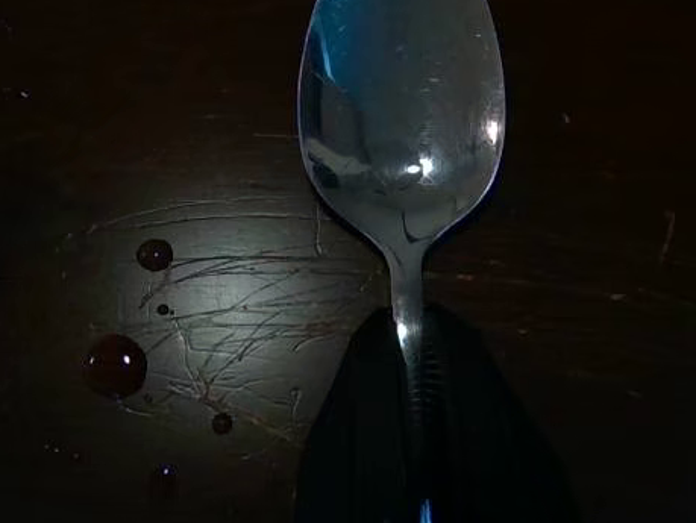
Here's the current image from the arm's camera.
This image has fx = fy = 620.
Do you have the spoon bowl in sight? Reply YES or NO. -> YES
